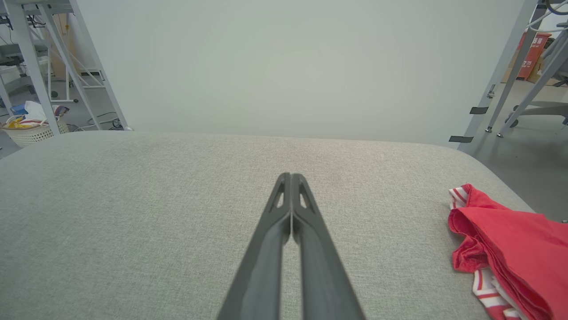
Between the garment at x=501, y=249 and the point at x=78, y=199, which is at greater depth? The point at x=78, y=199 is deeper.
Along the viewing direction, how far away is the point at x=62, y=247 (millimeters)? 260 millimeters.
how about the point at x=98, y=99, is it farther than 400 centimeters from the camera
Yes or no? No.
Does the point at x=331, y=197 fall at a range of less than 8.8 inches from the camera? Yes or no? No.
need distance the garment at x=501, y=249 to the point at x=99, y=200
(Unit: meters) It comes to 0.521 meters.
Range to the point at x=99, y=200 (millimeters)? That's 324 millimeters.
